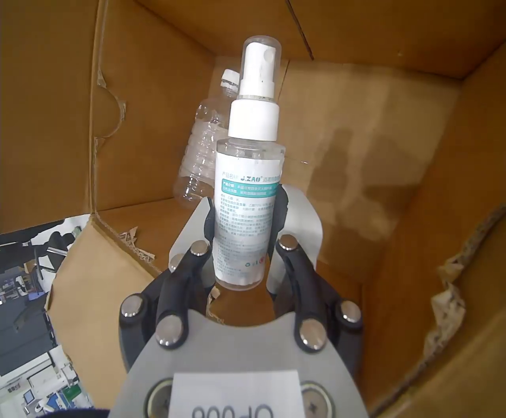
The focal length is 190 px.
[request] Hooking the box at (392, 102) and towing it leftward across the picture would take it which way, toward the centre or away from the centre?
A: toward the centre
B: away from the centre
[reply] A: toward the centre
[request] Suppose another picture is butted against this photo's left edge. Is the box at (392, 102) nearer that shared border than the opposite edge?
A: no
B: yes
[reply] A: no
